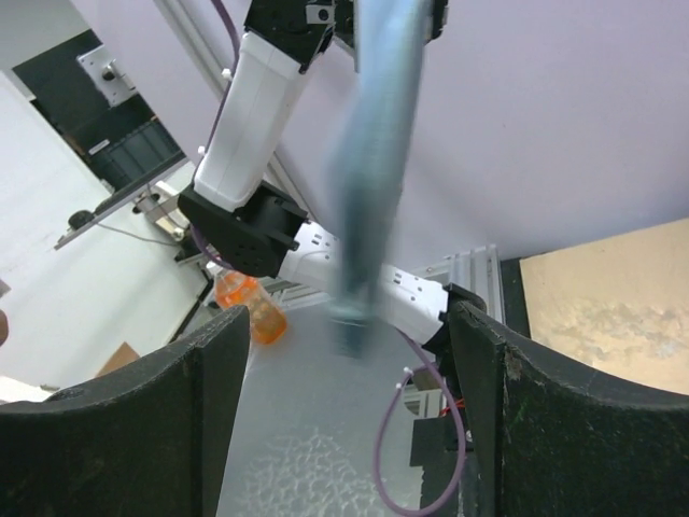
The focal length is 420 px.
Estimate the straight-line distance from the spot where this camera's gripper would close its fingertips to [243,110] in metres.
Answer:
0.279

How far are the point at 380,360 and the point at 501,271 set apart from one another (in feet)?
0.859

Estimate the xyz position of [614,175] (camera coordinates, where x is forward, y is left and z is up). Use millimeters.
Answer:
(640, -402, 137)

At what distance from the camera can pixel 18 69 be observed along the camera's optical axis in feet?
2.967

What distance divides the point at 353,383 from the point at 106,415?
0.650 metres

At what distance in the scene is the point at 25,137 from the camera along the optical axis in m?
2.430

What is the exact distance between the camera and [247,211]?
1.513ft

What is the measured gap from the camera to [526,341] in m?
0.103

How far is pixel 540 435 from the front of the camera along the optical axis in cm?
7.7

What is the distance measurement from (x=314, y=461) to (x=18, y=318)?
2.276m

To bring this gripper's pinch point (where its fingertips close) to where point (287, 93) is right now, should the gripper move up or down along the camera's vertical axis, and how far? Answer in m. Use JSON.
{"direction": "up", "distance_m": 0.159}

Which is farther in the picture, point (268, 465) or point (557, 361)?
point (268, 465)

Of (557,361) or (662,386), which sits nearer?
(557,361)

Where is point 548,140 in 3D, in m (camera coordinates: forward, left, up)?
(0.636, -0.299, 0.187)

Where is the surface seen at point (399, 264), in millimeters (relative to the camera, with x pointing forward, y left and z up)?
(864, -99, 0)

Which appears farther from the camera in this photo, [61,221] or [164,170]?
[61,221]

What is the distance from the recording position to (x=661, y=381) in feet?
1.541

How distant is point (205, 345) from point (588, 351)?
0.563 metres

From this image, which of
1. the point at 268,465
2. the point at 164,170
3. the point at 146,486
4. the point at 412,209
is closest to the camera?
the point at 146,486

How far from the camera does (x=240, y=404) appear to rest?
78.8 centimetres

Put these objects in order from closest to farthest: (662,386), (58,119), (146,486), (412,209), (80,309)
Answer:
(146,486), (662,386), (412,209), (58,119), (80,309)

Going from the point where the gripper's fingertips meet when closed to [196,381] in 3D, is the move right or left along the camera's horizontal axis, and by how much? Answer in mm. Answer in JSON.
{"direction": "left", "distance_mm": 35}

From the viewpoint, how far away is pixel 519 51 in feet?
1.878

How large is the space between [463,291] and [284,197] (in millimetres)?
247

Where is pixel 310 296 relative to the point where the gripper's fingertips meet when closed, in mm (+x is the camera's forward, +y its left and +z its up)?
(798, 90, -57)

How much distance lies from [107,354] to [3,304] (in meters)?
0.602

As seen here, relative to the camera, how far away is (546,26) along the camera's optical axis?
21.53 inches
